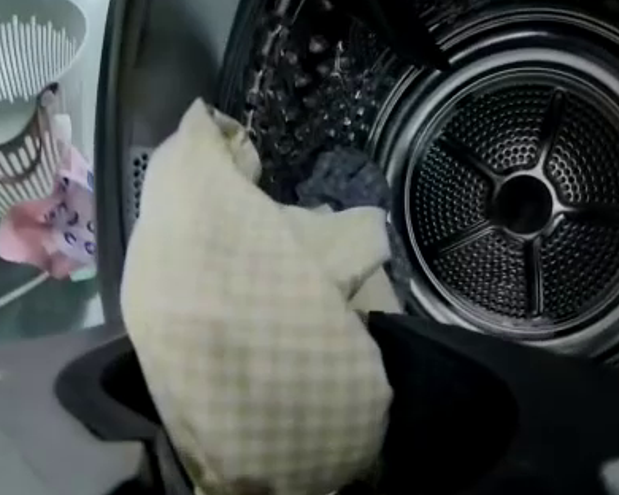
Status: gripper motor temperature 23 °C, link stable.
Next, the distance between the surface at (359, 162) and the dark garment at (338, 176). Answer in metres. 0.043 metres
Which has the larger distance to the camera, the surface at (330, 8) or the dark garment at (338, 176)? The dark garment at (338, 176)
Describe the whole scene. A gripper holds a pale cream checked cloth at the opening of a laundry machine with a metal drum. A dark grey piece of fabric lies inside behind it. To the left are a pale slotted basket and some pink and patterned fabric.
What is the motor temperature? The gripper motor temperature is 23 °C.
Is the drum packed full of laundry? No, most of the drum looks empty.
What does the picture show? It shows a gripper holding a cream checked cloth in front of the open metal drum of a laundry machine.
